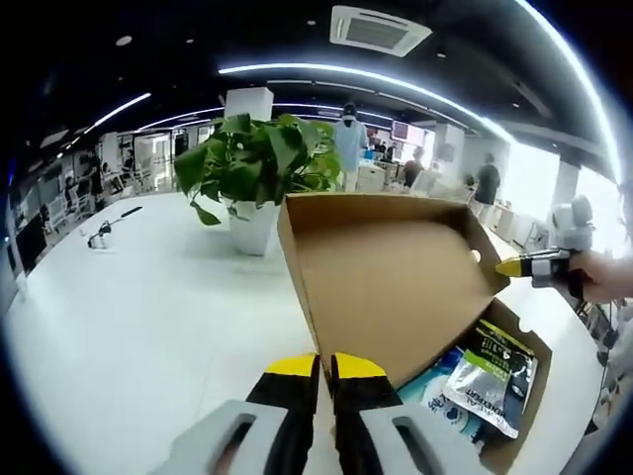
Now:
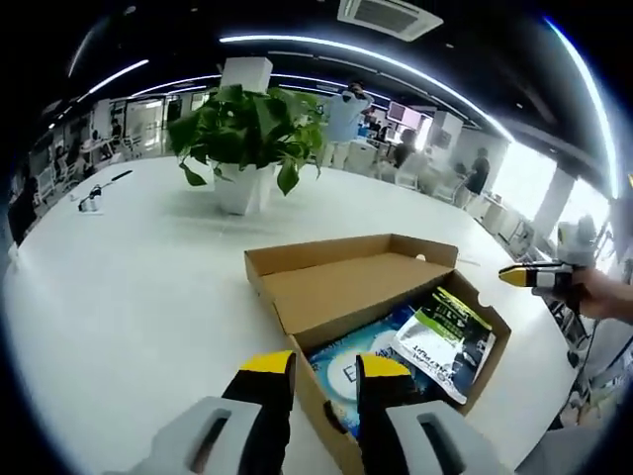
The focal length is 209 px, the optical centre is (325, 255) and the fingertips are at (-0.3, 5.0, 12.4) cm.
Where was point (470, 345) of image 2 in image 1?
[516, 376]
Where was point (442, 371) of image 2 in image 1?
[495, 410]
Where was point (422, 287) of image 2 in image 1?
[469, 325]
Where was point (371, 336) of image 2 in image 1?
[422, 386]
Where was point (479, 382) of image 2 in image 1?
[528, 412]
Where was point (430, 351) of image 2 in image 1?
[482, 392]
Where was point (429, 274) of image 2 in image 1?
[472, 308]
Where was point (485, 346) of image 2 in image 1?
[529, 374]
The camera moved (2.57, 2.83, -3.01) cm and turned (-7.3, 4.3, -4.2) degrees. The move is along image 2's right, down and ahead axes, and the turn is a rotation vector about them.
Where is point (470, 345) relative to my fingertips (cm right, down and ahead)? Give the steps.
In image 1: (516, 376)
Lens distortion: too large to triangulate
Estimated depth ≈ 20.3 cm
Right of the camera ≈ 18.7 cm
Down from the camera ≈ 11.6 cm
From the fingertips = (right, down, depth) - fingertips = (18.7, 11.6, 20.3) - (-0.3, 5.0, 12.4) = (19.0, 6.6, 7.9) cm
Would closing now pinch that exact spot? no
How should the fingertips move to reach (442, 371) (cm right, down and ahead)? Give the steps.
In image 1: (495, 410)
Lens distortion: too large to triangulate
Estimated depth ≈ 17.5 cm
Right of the camera ≈ 12.7 cm
Down from the camera ≈ 12.5 cm
From the fingertips = (right, down, depth) - fingertips = (12.7, 12.5, 17.5) - (-0.3, 5.0, 12.4) = (13.0, 7.5, 5.1) cm
Would closing now pinch that exact spot? no
